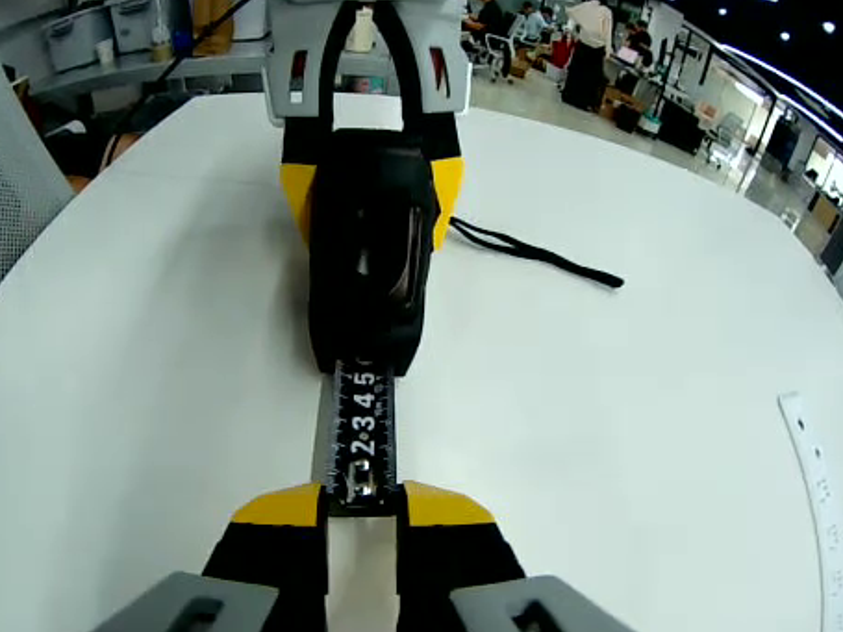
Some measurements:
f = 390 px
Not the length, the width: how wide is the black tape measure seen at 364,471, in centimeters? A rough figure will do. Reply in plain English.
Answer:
The black tape measure seen at 364,471 has a width of 2 cm.
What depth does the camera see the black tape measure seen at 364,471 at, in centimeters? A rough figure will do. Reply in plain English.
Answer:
Measured from the camera, the black tape measure seen at 364,471 is 12 cm away.
